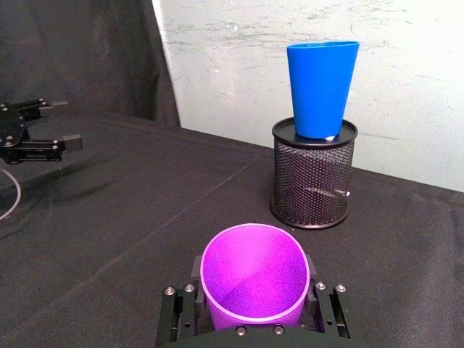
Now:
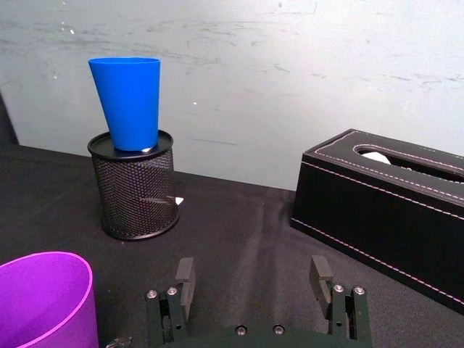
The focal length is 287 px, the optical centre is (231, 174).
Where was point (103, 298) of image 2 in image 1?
hidden
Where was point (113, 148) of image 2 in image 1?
[294, 134]
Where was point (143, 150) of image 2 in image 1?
[326, 138]
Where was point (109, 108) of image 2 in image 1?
[301, 95]
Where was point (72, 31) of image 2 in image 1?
[235, 27]
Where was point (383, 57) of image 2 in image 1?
out of view
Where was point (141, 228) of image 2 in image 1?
[312, 218]
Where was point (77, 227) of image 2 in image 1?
[249, 207]
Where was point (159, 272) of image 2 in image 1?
[334, 265]
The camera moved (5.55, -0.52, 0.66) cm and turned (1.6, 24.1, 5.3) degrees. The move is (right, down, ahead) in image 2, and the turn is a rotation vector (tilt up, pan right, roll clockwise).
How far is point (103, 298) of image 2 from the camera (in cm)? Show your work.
In image 1: hidden, so can't triangulate
Depth by eye ≈ 23.9 cm
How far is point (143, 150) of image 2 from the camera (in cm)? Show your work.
In image 1: (326, 138)
Lens distortion: small
With the camera's turn undone = (326, 138) rotated by (-1.6, -24.1, -5.3) degrees = (199, 145)
Parallax in x = 199 - 143 = 56 px
Pixels from centre = 199 - 231 = -32 px
Depth = (focal length * move right - pixels from centre * move ahead) / parallax = (287 * 5.55 - (-32) * 0.66) / 56 = (1592.85 - (-21.12)) / 56 = 1613.97 / 56 = 28.8 cm
